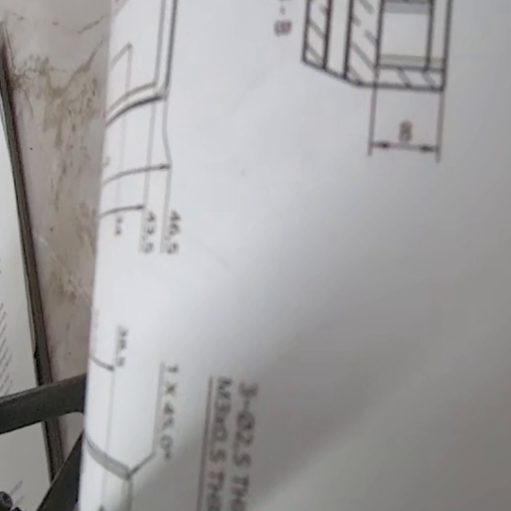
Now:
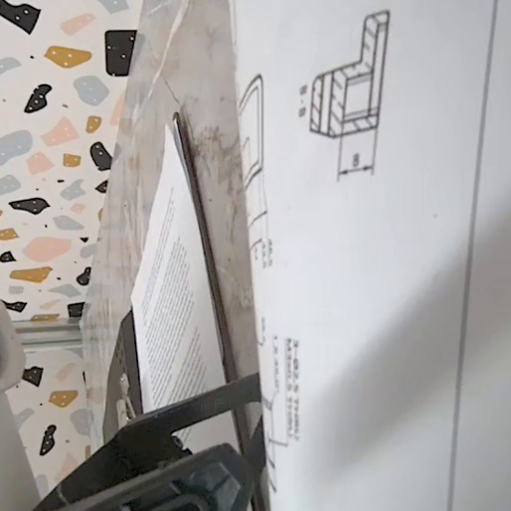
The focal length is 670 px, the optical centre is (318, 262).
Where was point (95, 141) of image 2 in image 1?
out of view
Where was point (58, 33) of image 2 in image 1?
out of view
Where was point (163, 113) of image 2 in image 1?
out of view
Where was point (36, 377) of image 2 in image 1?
out of view
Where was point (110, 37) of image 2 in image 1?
out of view
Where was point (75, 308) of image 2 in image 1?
out of view
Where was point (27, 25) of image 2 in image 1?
out of view
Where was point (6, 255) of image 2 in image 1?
out of view
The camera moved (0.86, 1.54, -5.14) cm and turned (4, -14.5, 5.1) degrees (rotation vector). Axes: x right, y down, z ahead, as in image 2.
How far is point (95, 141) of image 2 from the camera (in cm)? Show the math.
In image 1: out of view, so can't triangulate
Estimated depth ≈ 74.4 cm
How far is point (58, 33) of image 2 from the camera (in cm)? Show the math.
In image 1: out of view, so can't triangulate
Estimated depth ≈ 61.7 cm
